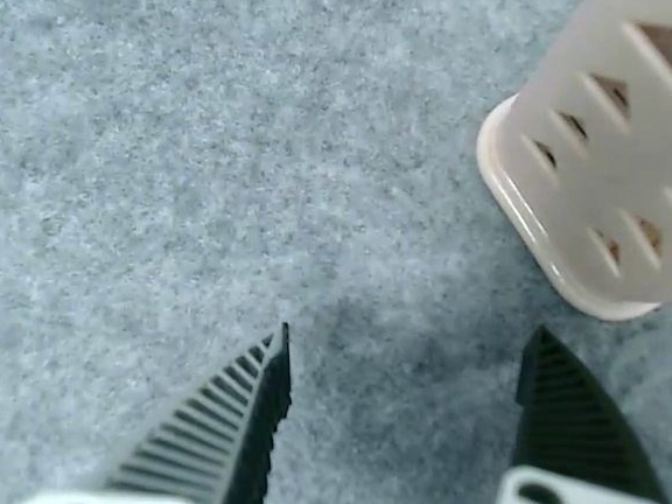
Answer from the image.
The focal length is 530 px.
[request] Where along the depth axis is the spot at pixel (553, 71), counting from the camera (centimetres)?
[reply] 9.8 centimetres.
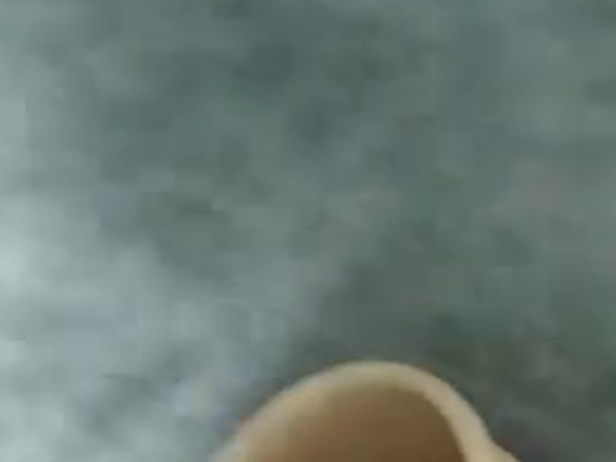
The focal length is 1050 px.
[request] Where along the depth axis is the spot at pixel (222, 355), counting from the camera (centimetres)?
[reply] 14.8 centimetres.
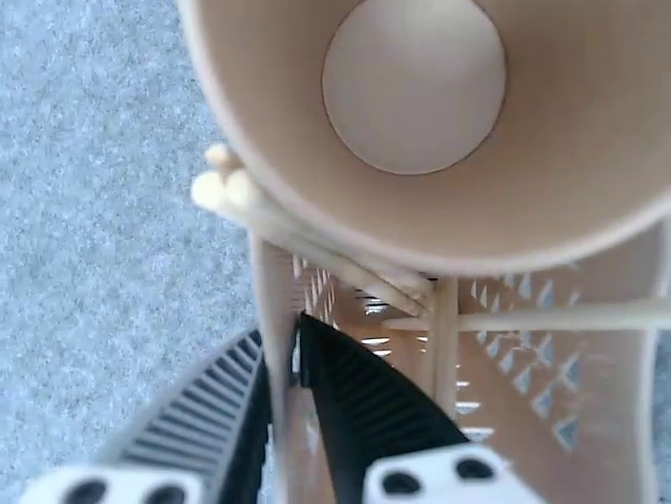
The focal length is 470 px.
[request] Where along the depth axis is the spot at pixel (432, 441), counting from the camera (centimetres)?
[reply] 8.5 centimetres.
